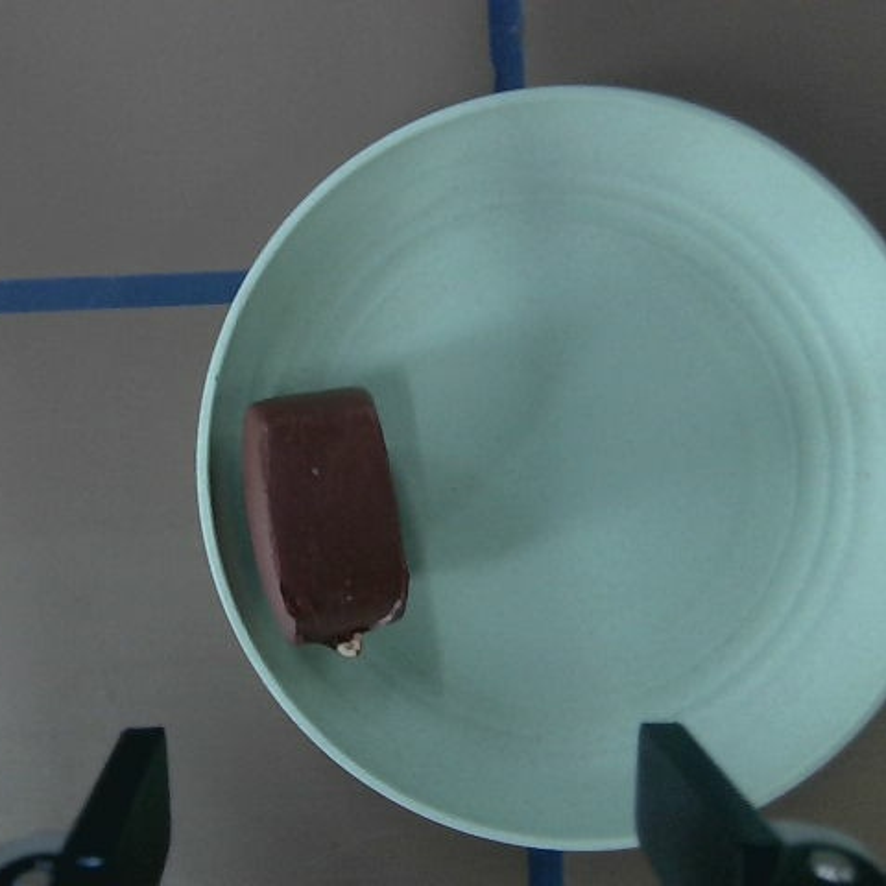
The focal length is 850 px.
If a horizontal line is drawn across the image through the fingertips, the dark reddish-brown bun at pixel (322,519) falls above it.
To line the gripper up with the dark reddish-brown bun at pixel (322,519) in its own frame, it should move 1 centimeter left and 3 centimeters up.
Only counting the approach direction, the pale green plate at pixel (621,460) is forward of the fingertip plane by 9 centimeters.
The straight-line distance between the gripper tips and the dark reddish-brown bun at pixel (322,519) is 7 centimeters.
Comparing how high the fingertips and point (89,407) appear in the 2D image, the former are lower.
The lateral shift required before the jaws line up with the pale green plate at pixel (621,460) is 7 centimeters right.
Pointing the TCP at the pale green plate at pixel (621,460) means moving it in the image up.
